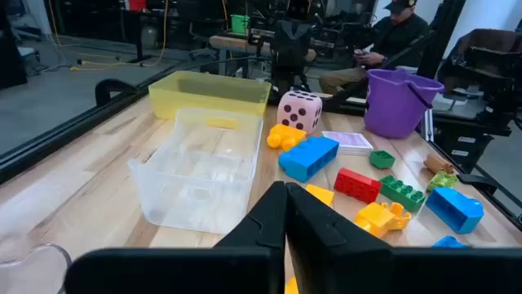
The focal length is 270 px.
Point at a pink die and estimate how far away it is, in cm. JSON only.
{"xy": [299, 109], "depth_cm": 56.2}
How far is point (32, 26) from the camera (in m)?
4.183
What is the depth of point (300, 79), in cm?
71.3
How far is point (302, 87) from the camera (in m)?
0.720
